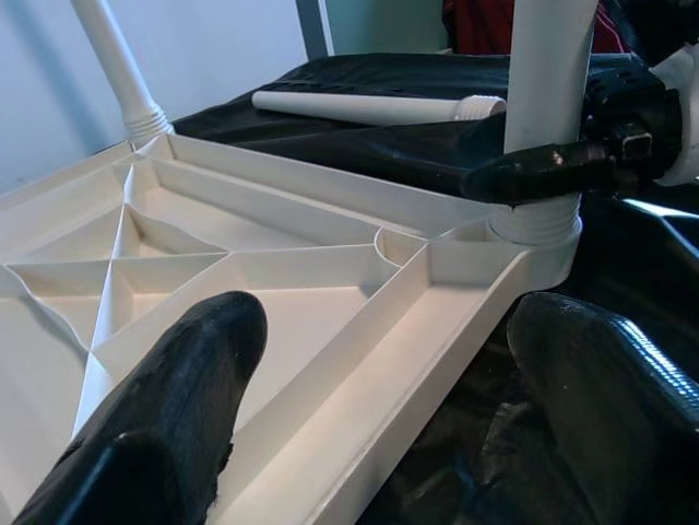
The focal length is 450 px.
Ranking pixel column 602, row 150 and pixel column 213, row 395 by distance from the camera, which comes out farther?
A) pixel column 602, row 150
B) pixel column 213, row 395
A)
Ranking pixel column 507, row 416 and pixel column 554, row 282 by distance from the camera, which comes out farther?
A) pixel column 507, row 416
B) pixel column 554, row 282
B)
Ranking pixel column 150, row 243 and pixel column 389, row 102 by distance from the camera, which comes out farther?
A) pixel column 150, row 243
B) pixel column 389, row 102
B)
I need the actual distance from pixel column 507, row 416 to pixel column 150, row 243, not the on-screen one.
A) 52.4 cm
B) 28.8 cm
B)
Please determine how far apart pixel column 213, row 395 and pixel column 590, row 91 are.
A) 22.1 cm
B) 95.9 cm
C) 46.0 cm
A)
